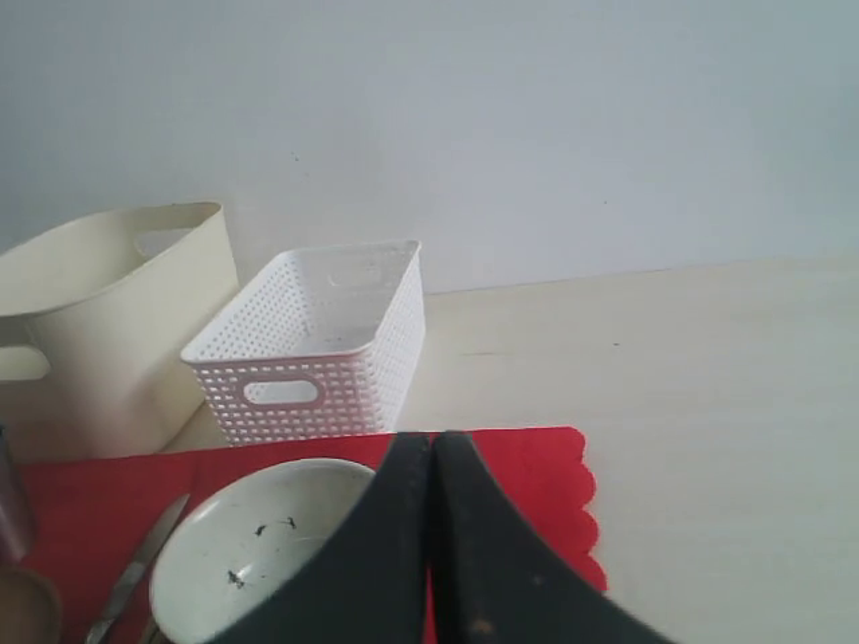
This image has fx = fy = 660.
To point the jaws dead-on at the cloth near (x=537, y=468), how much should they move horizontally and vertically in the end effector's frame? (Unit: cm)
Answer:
You'd move 7.2 cm right and 17.8 cm down.
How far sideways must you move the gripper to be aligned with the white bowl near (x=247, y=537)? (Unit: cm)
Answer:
I'd say 10.6 cm left.
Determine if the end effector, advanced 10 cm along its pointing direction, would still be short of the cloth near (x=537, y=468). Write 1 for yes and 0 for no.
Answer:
1
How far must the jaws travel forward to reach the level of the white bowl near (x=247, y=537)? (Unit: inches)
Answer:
8.7 in forward.
